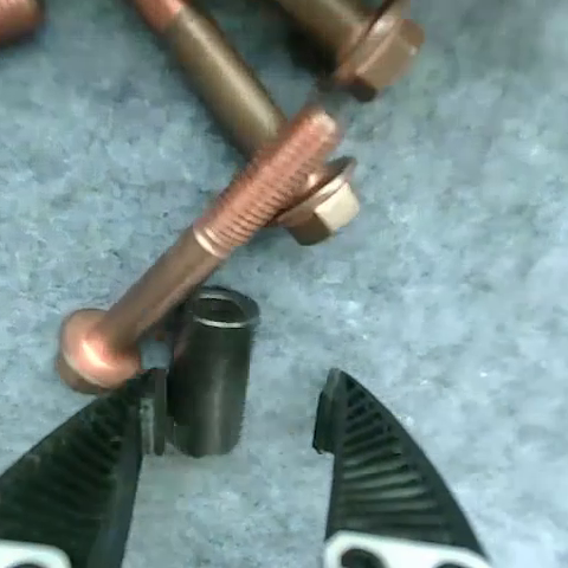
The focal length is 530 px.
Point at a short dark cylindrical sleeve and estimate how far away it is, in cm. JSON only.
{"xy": [210, 374], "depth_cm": 11.0}
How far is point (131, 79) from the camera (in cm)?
10.4
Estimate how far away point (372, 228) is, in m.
0.113
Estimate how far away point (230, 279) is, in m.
0.118
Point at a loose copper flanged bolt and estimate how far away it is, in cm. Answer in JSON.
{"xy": [205, 253], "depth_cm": 9.9}
